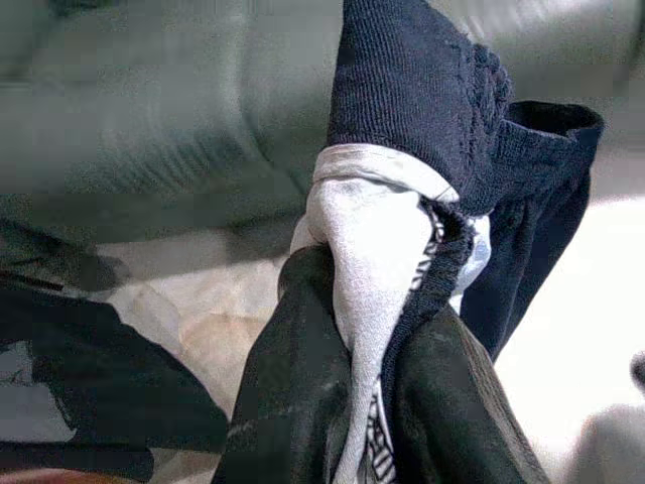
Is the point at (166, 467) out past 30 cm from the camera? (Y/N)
Y

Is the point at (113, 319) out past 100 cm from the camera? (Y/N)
N

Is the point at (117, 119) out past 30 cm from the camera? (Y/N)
Y

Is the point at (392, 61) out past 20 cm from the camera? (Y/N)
N

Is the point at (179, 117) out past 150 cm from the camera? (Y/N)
N

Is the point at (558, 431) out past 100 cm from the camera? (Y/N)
N

